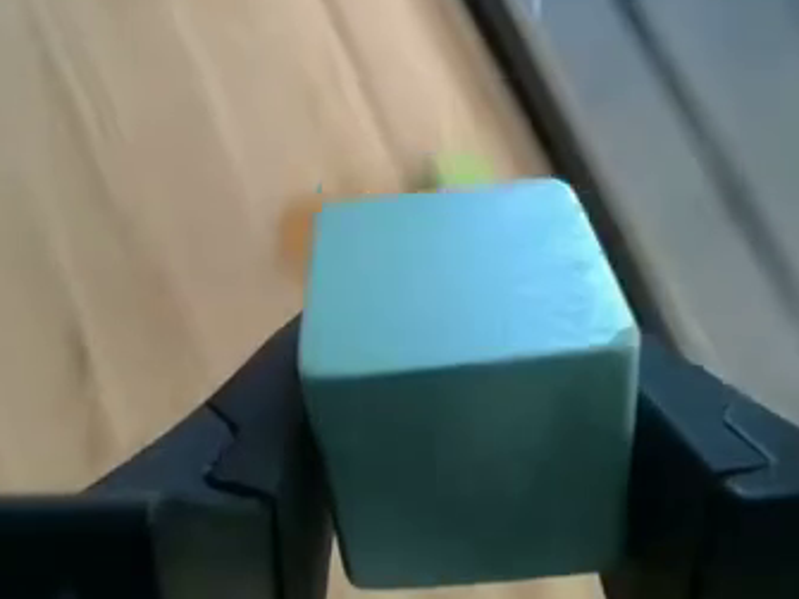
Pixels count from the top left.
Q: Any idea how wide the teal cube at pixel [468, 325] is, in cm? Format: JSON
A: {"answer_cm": 3.1}
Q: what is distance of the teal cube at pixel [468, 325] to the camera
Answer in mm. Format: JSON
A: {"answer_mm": 75}
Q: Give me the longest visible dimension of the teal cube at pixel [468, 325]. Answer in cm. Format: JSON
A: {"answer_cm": 4.4}
